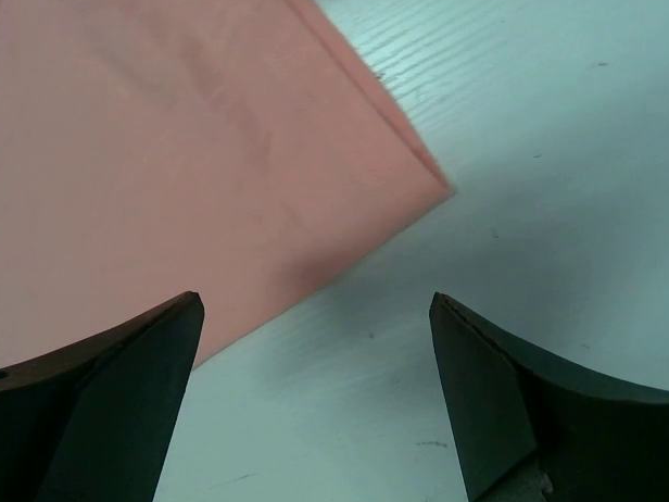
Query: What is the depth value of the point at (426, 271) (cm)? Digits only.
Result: 19.6
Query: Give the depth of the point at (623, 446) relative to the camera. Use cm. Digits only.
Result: 5.3
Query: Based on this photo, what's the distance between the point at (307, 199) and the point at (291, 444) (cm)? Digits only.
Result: 13.8
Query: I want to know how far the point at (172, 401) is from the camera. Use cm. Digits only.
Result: 12.3
